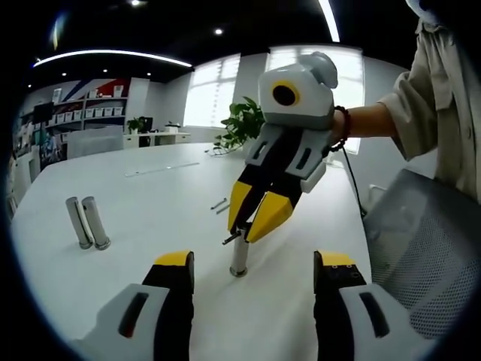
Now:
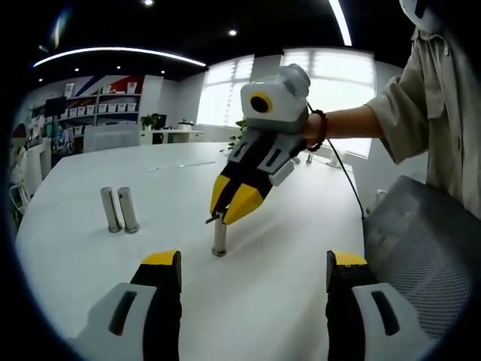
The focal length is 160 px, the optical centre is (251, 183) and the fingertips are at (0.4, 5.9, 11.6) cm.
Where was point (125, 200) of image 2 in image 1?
[91, 212]
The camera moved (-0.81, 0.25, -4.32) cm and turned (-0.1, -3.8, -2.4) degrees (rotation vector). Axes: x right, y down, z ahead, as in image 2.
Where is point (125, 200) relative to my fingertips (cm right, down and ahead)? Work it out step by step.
Match in image 1: (91, 212)
Lens distortion: too large to triangulate
Estimated depth ≈ 16.4 cm
Right of the camera ≈ -16.9 cm
Down from the camera ≈ 2.3 cm
From the fingertips = (right, down, depth) - fingertips = (-16.9, 2.3, 16.4) - (0.4, 5.9, 11.6) = (-17.3, -3.6, 4.8) cm
Would the fingertips close on that exact spot? no
